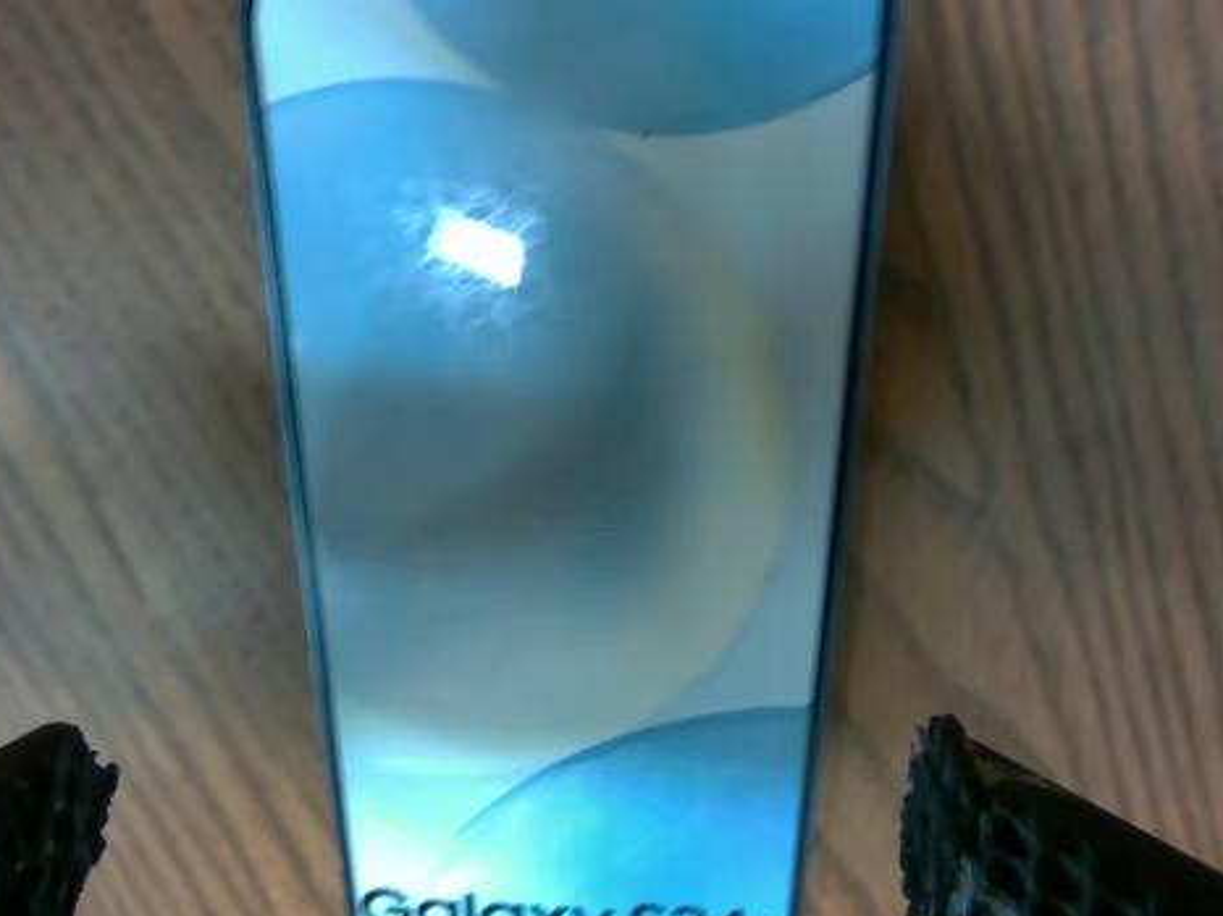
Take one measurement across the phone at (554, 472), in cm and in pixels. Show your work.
Actual span ≈ 7.5 cm
Opposite edges: (292, 472), (846, 472)
Apparent span = 846 - 292 = 554 px
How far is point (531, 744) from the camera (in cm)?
12.9
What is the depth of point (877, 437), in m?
0.119
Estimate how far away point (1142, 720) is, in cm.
13.0
